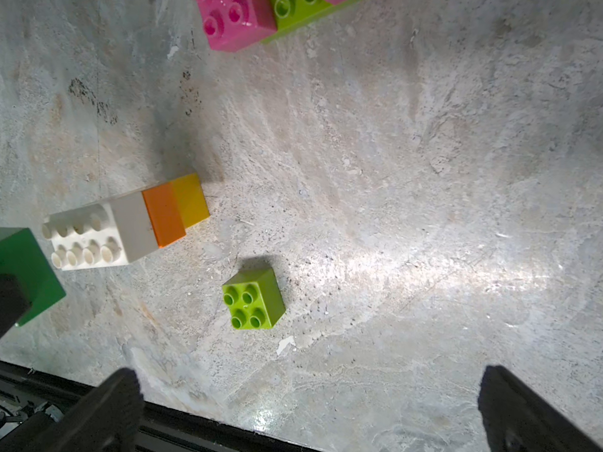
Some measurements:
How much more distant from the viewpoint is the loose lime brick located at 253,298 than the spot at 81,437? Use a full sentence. Subtracting the depth of the spot at 81,437 from that of the loose lime brick located at 253,298 gives 14.2 cm.
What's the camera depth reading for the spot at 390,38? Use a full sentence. The spot at 390,38 appears at a camera distance of 16.0 cm.
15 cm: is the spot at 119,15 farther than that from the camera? yes
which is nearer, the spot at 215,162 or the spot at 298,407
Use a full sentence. Comparing the spot at 215,162 with the spot at 298,407, the nearer to the camera is the spot at 215,162.
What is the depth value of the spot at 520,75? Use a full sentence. Seen from the camera, the spot at 520,75 lies at a depth of 14.4 cm.
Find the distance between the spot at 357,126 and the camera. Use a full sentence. The photo places the spot at 357,126 at a depth of 18.2 cm.
